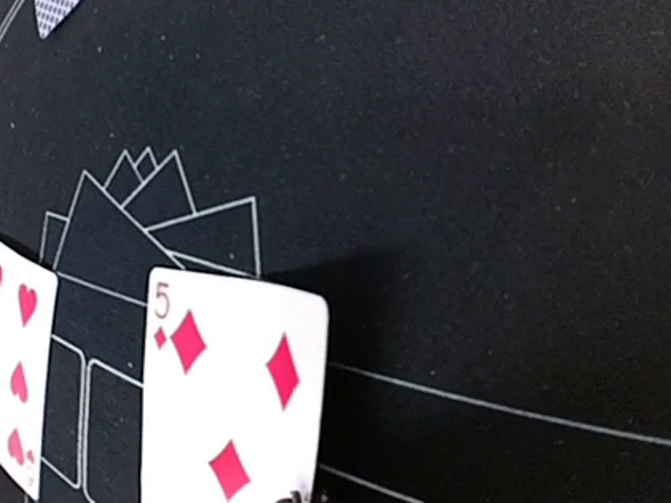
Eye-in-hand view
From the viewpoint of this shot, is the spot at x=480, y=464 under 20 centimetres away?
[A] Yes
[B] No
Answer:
[A] Yes
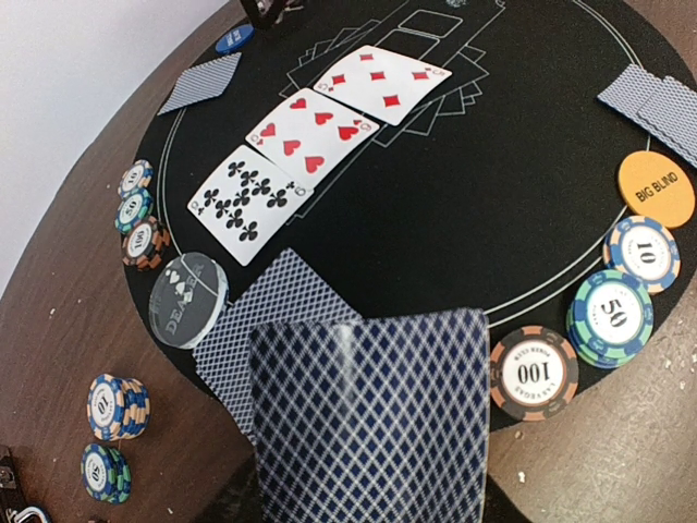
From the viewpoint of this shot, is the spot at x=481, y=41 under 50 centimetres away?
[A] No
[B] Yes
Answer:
[B] Yes
